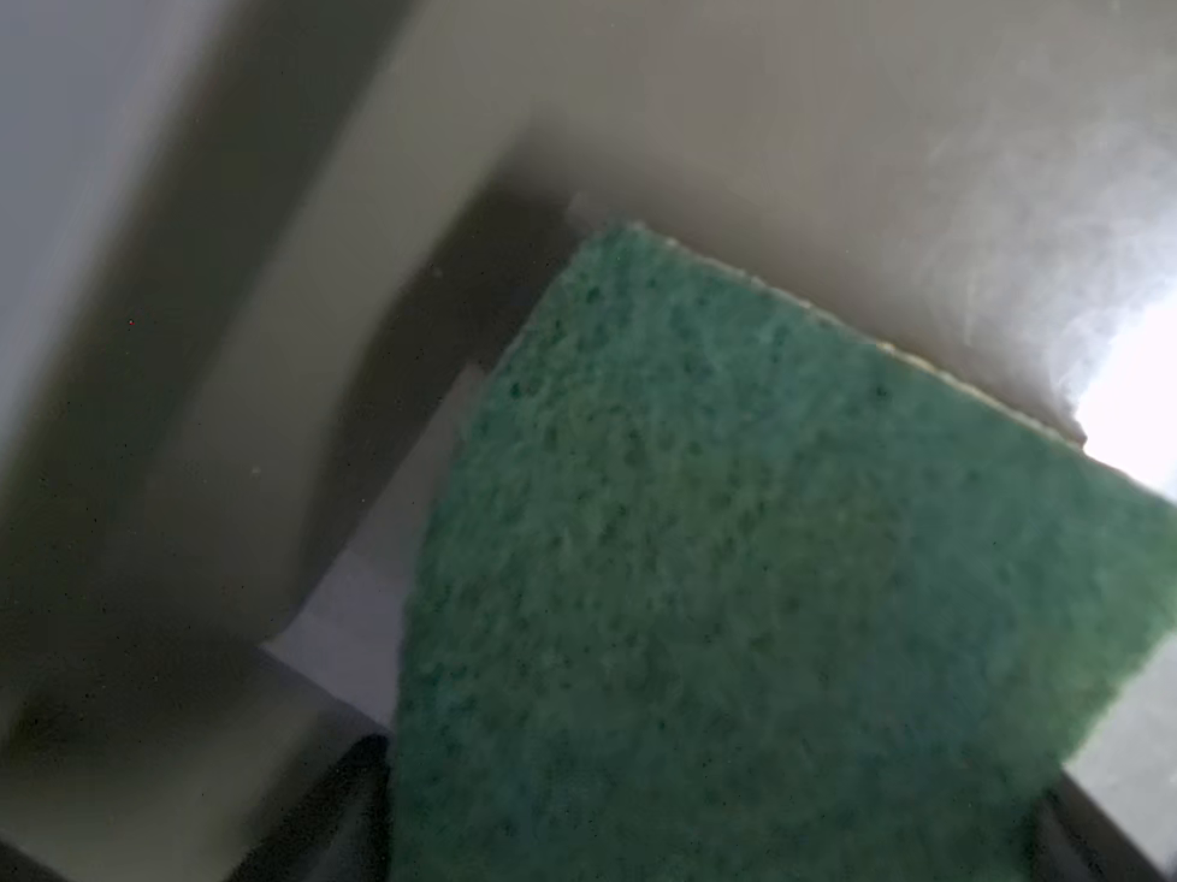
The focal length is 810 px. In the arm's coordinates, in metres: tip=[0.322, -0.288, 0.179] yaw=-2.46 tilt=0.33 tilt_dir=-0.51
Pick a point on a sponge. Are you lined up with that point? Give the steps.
Sponge: at (756, 613)
Going straight down, the gripper lands at: (703, 782)
Gap right in the image ≈ 0.006 m
Gap up in the image ≈ 0.027 m
Image right, in the arm's axes = (cos(yaw), sin(yaw)) = (cos(-2.46), sin(-2.46)) = (-0.777, -0.630)
Image up, in the arm's axes = (-sin(yaw), cos(yaw)) = (0.630, -0.777)
Move = gap right × image right + gap up × image up = 0.006 × (-0.777, -0.630) + 0.027 × (0.630, -0.777) = (0.012, -0.025) m
Goal = tip + move = (0.322, -0.288) + (0.012, -0.025) = (0.334, -0.313) m
Length of the move = √(0.012² + (-0.025)²) = 0.028 m
Lined up (within 0.02 m)? 0.028 ≥ 0.02, so no
